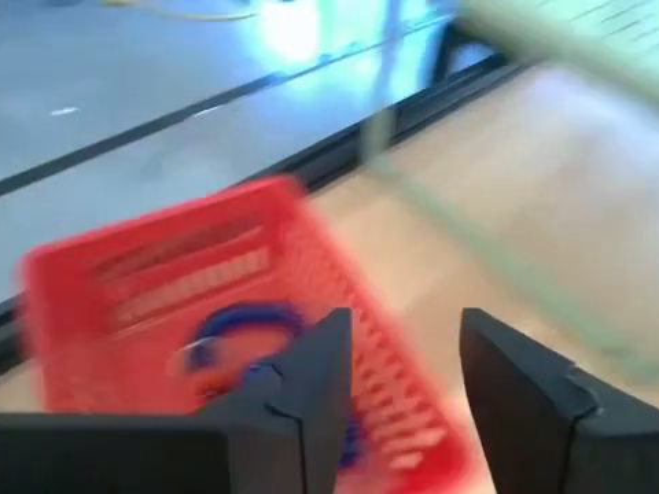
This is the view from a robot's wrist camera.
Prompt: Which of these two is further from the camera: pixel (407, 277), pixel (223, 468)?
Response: Pixel (407, 277).

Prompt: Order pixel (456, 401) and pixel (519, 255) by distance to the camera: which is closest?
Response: Pixel (456, 401).

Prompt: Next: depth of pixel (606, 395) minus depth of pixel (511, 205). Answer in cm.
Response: -23.2 cm.

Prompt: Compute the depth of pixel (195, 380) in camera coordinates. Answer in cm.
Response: 19.3 cm.

